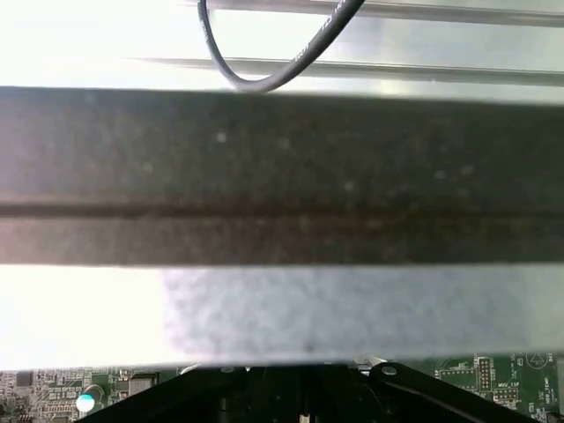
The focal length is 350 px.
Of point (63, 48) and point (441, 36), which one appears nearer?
point (63, 48)

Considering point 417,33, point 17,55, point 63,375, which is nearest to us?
point 63,375

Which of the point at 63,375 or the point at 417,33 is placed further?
the point at 417,33

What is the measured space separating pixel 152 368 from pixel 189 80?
160mm

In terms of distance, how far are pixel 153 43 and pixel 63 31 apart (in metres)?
0.052

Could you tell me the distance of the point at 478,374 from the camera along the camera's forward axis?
18.0 cm

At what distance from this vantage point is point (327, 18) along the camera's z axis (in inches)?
8.49

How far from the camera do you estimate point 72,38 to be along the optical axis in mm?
201

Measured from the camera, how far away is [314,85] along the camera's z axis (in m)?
0.216

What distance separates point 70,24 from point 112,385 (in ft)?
0.657

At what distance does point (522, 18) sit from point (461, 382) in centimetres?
23.2

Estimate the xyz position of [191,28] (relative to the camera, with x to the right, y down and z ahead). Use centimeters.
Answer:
(-5.3, -11.3, 20.7)

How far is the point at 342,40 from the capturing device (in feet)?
0.711

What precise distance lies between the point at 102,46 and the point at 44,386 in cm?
18.4

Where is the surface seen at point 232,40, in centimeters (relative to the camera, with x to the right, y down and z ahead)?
(-2.9, -10.8, 21.1)

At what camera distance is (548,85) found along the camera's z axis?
227 mm

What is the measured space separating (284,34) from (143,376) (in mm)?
205

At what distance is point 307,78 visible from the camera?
21.5cm

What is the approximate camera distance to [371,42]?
0.218 meters

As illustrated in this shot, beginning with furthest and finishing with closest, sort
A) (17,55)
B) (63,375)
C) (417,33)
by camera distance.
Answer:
1. (417,33)
2. (17,55)
3. (63,375)

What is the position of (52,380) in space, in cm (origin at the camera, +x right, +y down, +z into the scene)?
(-10.6, 7.6, 16.1)

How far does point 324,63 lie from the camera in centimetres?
21.5
